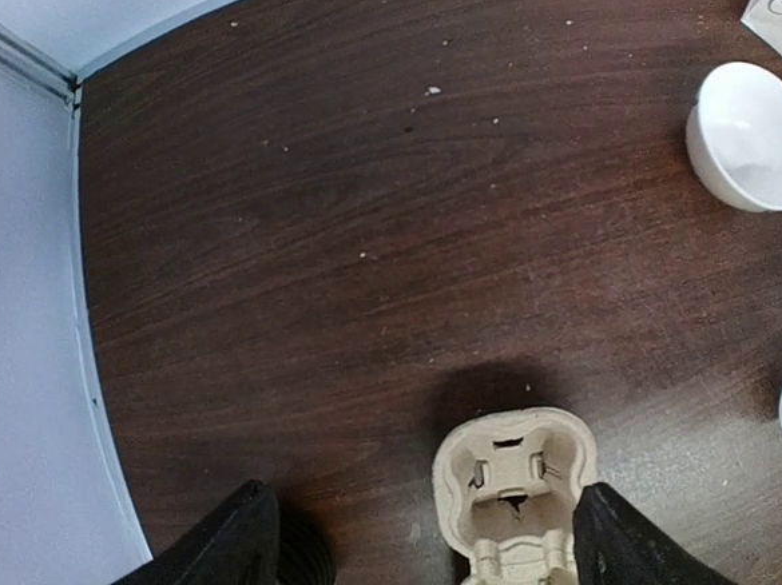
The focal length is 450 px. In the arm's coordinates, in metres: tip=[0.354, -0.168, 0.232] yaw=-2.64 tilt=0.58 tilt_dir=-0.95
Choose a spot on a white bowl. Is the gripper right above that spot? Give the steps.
White bowl: pixel (753, 150)
Where the gripper would land: (451, 397)
Gap right in the picture: about 0.255 m
Gap up in the picture: about 0.188 m
Picture right, in the arm's axes = (cos(yaw), sin(yaw)) = (cos(-2.64), sin(-2.64)) = (-0.877, -0.481)
Picture up, in the arm's axes = (-sin(yaw), cos(yaw)) = (0.481, -0.877)
Move = gap right * picture right + gap up * picture up = 0.255 * (-0.877, -0.481) + 0.188 * (0.481, -0.877) = (-0.133, -0.288) m
Target = tip + move = (0.354, -0.168) + (-0.133, -0.288) = (0.221, -0.456) m
Distance to move = sqrt((-0.133)^2 + (-0.288)^2) = 0.317 m
Lined up (within 0.02 m)? 0.317 >= 0.02, so no
